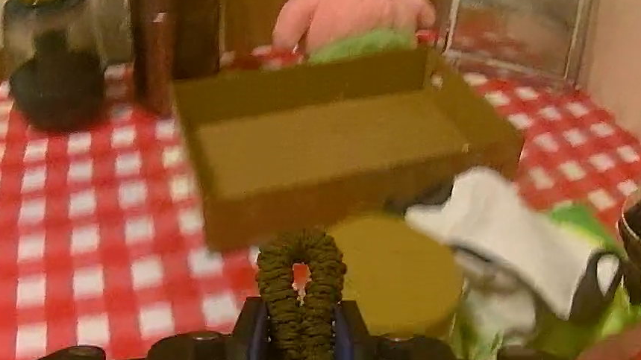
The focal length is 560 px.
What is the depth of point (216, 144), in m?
0.622
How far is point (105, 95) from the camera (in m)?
0.695
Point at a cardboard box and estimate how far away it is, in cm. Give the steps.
Pixel: (299, 147)
Edges: (193, 169), (486, 100)
Span in the image = √((486 - 193)² + (169 - 100)²) = 301 px
Actual span ≈ 33.6 cm
Distance from the camera = focal length · actual span / span in the image = 560 · 33.6 / 301 = 62.5 cm
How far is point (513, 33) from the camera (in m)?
0.732
